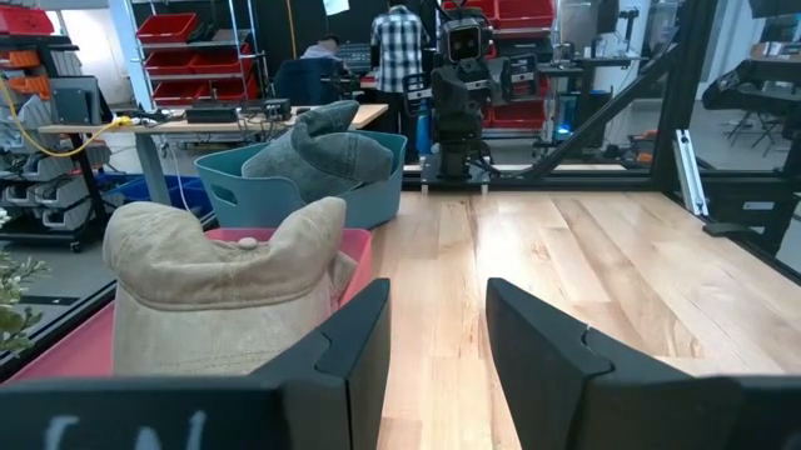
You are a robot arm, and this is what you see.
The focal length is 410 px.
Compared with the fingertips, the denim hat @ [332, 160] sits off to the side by 11 centimetres to the left.
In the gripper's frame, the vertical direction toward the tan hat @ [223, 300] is down.
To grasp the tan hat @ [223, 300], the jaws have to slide left.
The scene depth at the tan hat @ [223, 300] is 27 centimetres.
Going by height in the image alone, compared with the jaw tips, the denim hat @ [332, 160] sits higher.
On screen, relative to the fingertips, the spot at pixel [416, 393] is lower.
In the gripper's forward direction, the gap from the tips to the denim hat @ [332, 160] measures 43 centimetres.
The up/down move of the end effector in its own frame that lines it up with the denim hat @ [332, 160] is 4 centimetres down.
